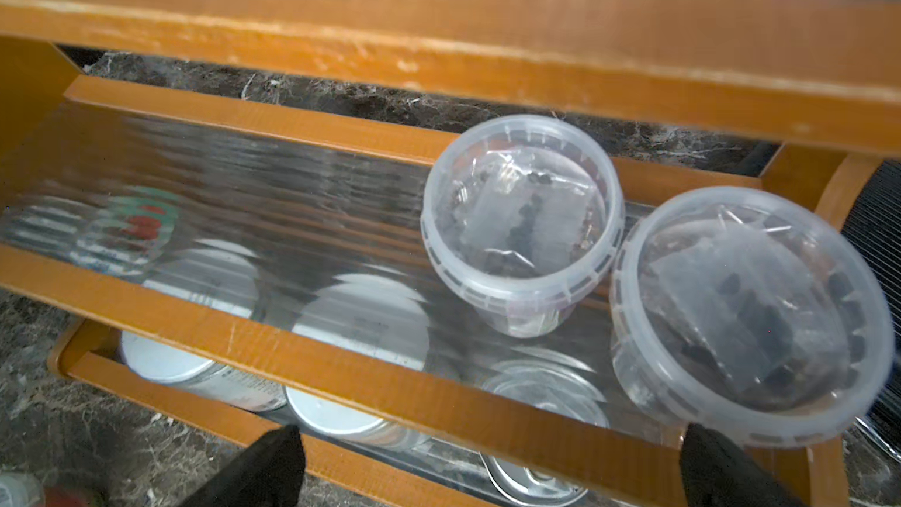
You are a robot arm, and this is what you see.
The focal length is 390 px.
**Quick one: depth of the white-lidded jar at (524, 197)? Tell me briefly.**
About 13.9 cm.

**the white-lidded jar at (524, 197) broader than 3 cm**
Yes.

